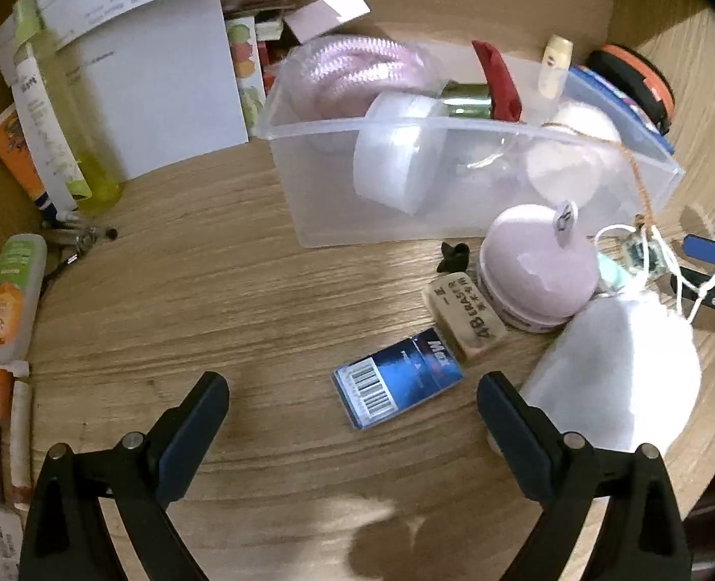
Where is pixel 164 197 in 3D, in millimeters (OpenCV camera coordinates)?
(-147, -70, 196)

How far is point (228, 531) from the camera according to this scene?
3.44 inches

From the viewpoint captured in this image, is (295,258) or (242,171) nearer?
(295,258)

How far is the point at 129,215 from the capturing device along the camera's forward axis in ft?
0.616

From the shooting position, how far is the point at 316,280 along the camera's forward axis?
15.3 centimetres

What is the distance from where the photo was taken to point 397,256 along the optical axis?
16.1cm

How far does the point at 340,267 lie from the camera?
15.7 cm

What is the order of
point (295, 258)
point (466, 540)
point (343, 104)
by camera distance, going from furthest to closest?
point (295, 258)
point (343, 104)
point (466, 540)

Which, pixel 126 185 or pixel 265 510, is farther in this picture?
pixel 126 185

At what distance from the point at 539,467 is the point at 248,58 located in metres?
0.290

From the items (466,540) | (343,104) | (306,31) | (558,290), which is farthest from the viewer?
(306,31)

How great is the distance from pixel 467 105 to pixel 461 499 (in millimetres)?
246

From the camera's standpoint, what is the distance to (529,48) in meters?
0.290

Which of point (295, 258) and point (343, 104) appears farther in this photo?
point (295, 258)

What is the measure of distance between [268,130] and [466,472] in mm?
151

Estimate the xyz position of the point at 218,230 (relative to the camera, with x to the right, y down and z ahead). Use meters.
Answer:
(-0.084, -0.036, 0.174)

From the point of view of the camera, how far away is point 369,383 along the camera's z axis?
0.386 ft

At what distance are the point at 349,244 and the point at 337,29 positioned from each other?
0.218 m

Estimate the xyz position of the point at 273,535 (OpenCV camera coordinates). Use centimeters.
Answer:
(-3.1, 9.3, 8.8)

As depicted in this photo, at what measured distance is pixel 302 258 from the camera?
16.1 centimetres

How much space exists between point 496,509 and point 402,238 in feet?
0.458

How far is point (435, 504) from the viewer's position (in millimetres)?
95

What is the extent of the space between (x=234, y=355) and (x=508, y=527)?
0.460 feet
